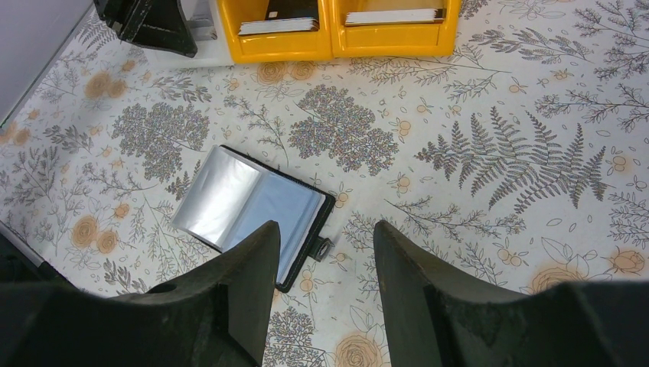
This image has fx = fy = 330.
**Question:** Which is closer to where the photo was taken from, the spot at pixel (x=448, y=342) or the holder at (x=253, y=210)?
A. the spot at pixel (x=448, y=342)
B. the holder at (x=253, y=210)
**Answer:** A

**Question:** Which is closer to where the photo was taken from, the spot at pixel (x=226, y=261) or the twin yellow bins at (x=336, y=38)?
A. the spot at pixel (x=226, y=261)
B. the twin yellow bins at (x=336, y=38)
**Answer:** A

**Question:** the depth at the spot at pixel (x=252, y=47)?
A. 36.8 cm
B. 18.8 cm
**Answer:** A

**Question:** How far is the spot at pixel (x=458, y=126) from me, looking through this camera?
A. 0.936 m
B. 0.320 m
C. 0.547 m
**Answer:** B

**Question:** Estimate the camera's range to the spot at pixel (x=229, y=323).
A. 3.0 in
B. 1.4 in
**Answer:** A

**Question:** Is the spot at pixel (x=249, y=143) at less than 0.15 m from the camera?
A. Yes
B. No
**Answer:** B

